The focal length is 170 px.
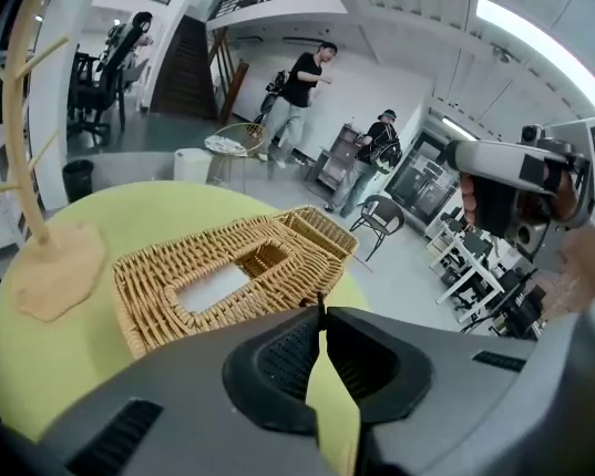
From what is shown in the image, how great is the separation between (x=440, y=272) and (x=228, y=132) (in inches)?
184.45

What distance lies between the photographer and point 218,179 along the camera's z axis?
1.79 metres

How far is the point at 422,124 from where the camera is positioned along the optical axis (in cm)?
289.6

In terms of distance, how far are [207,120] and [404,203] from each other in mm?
5600

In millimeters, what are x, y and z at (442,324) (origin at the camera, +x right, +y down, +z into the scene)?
(1680, 1091, 1452)

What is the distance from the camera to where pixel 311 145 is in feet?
10.34

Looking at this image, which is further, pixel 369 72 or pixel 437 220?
pixel 437 220

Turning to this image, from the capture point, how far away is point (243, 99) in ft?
12.09

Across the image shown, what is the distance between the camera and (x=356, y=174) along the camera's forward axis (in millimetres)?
2083

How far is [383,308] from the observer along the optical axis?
1.38m

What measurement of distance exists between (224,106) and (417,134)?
4.79m

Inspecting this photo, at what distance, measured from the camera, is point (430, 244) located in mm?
3324

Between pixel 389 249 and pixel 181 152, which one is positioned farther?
pixel 389 249

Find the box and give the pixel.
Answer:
(227, 275)

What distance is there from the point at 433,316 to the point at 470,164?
2.31 m

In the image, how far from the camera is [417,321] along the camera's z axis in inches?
54.44

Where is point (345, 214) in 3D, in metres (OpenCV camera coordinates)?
(0.737, -0.369, 2.508)

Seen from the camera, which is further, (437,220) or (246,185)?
(437,220)
